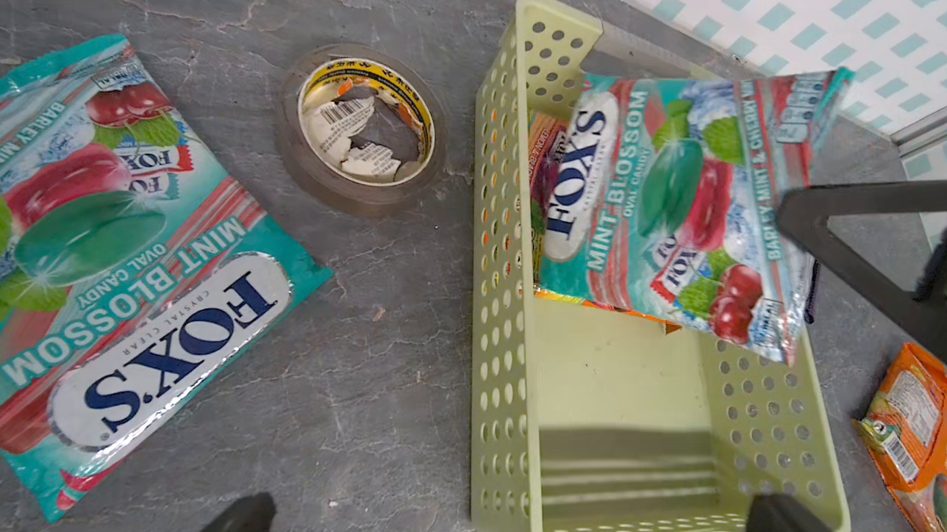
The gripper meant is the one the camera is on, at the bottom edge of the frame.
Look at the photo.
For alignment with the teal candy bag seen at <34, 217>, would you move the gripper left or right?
Aligning the TCP with the teal candy bag seen at <34, 217> requires a shift to the left.
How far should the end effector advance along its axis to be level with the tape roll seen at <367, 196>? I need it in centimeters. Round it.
Counting only the direction the gripper points, the tape roll seen at <367, 196> is ahead of the jaw tips by 20cm.
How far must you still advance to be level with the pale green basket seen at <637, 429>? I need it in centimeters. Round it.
The along-axis distance from the fingertips to the pale green basket seen at <637, 429> works out to 18cm.
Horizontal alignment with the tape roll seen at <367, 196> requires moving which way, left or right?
The side of the gripper that the tape roll seen at <367, 196> is on is the left.
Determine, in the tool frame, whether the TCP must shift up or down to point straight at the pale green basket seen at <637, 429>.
For pointing at the pale green basket seen at <637, 429>, the required vertical shift in gripper coordinates is down.
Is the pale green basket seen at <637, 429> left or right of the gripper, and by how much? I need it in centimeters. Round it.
I need to move sideways to line up with the pale green basket seen at <637, 429>, and the move is 9cm right.
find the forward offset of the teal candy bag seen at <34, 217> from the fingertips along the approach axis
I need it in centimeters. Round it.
Projected onto the approach axis, the distance from the fingertips to the teal candy bag seen at <34, 217> comes to 13cm.
